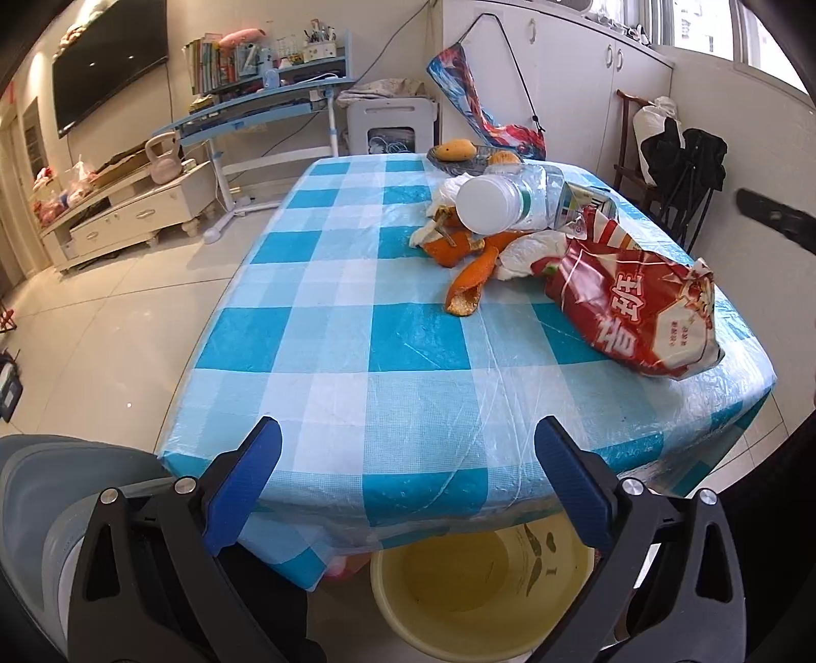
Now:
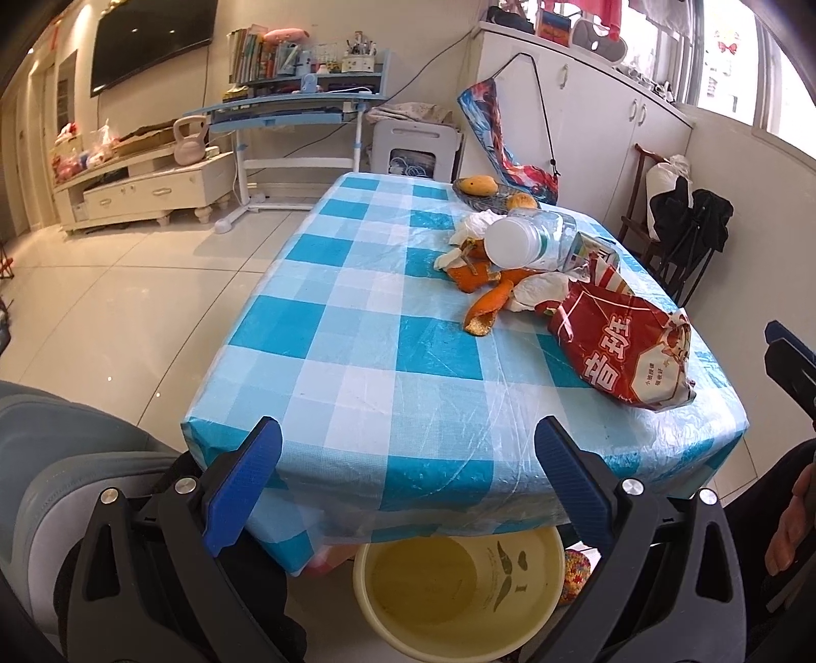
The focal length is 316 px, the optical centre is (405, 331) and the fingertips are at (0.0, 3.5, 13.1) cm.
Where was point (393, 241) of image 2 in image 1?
[365, 224]
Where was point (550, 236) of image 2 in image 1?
[533, 191]
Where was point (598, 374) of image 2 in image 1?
[615, 339]
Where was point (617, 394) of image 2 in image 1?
[638, 361]
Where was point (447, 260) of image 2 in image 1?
[422, 234]
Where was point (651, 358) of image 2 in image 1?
[673, 316]
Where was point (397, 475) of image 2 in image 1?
[375, 495]
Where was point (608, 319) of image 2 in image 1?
[615, 277]
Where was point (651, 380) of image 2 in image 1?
[675, 341]
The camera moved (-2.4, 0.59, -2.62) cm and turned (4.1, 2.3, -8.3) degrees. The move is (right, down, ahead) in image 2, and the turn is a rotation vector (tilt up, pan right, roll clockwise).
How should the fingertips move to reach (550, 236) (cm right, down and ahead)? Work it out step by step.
In image 1: (533, 191)
Lens distortion: large, but it has little effect on this depth
Corrected for the turn = (533, 191) rotated by (-4.1, -2.3, 8.3) degrees = (532, 237)
Shift in x = 532 - 550 = -18 px
Pixels from centre = 532 - 405 = 127 px
Depth = (focal length * move right - pixels from centre * move ahead) / shift = (316 * (-2.4) - 127 * (-2.62)) / (-18) = (-758.4 - (-332.74)) / (-18) = -425.66 / (-18) = 23.6 cm
Right of the camera ≈ 12.2 cm
Down from the camera ≈ -7.9 cm
Offset = (right, down, depth) - fingertips = (12.2, -7.9, 23.6) - (0.0, 3.5, 13.1) = (12.2, -11.4, 10.5) cm
Between the fingers? no
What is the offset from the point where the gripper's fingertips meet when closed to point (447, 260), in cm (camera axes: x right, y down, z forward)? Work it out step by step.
In image 1: (422, 234)
Lens distortion: small
Corrected for the turn = (422, 234) rotated by (-4.1, -2.3, 8.3) degrees = (421, 261)
Shift in x = 421 - 447 = -26 px
Pixels from centre = 421 - 405 = 16 px
Depth = (focal length * move right - pixels from centre * move ahead) / shift = (316 * (-2.4) - 16 * (-2.62)) / (-26) = (-758.4 - (-41.92)) / (-26) = -716.48 / (-26) = 27.6 cm
Right of the camera ≈ 3.7 cm
Down from the camera ≈ -6.4 cm
Offset = (right, down, depth) - fingertips = (3.7, -6.4, 27.6) - (0.0, 3.5, 13.1) = (3.7, -9.9, 14.5) cm
Between the fingers? no
